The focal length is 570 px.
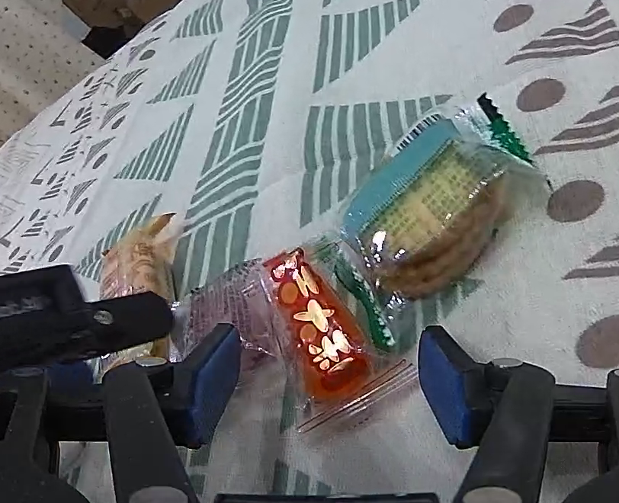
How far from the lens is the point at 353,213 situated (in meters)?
0.182

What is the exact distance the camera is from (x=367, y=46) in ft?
0.856

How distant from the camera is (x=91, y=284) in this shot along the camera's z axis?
305 millimetres

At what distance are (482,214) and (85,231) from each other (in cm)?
27.7

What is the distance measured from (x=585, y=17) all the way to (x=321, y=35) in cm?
15.4

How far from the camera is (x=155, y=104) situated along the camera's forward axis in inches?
16.09

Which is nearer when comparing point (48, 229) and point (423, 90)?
point (423, 90)

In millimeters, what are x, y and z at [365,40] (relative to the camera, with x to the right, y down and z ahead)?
(27, -103, 265)

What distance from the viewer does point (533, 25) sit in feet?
0.638

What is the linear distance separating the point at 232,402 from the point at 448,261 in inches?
3.45

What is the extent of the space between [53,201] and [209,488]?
1.194 feet

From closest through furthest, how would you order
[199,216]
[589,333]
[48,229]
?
[589,333] → [199,216] → [48,229]

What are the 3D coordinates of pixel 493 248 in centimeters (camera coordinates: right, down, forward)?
(5.4, 0.0, 16.1)

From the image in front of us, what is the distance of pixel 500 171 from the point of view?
6.15 inches

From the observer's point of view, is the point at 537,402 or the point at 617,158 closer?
the point at 537,402

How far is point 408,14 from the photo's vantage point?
0.827ft

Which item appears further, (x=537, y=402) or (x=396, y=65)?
(x=396, y=65)

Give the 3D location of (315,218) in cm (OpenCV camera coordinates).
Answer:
(0.2, -1.3, 21.8)

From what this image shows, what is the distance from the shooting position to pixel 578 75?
0.170m

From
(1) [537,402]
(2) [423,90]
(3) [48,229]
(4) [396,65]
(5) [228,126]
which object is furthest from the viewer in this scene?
(3) [48,229]

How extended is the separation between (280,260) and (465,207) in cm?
6.2

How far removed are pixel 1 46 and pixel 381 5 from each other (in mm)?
795

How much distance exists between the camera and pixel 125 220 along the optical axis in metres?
0.325
